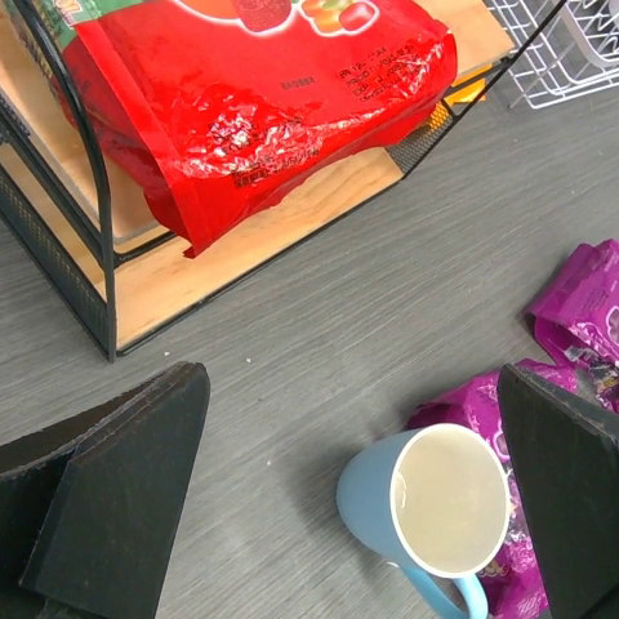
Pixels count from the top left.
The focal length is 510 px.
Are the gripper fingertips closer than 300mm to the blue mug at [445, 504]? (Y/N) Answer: Y
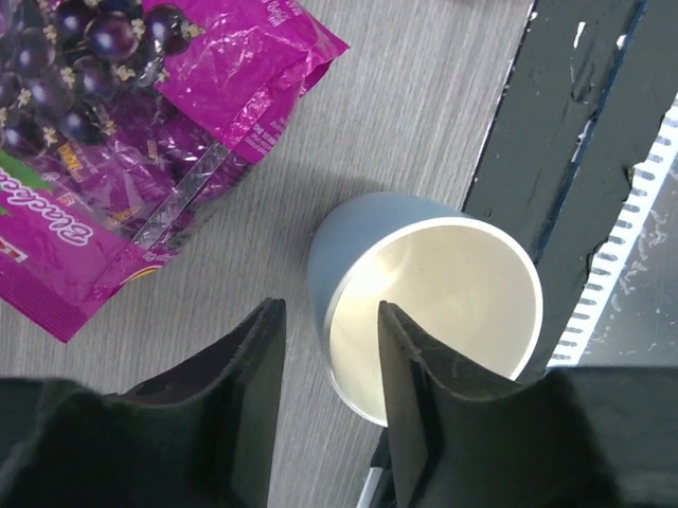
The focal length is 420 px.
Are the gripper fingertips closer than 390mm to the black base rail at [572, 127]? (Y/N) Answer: Y
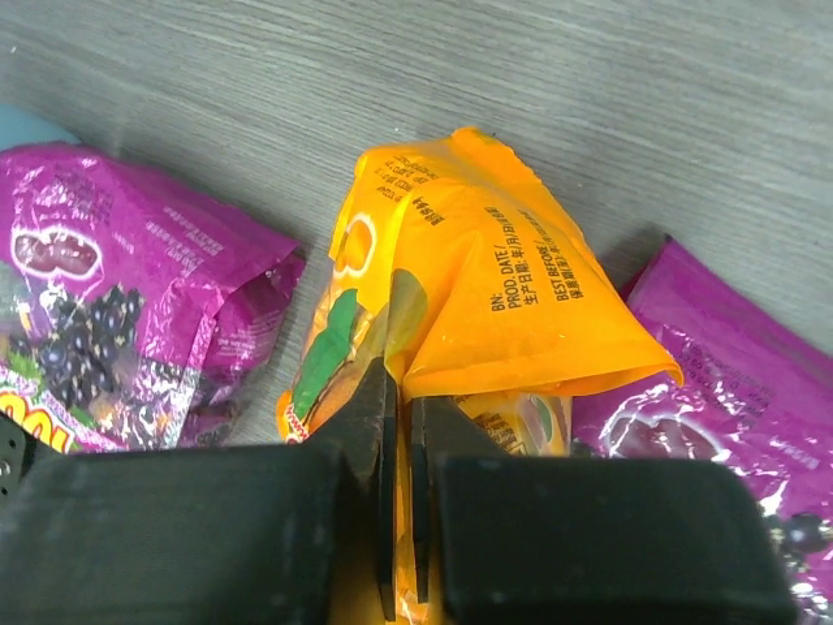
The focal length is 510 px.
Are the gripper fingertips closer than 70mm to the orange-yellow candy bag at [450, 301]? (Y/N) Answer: Y
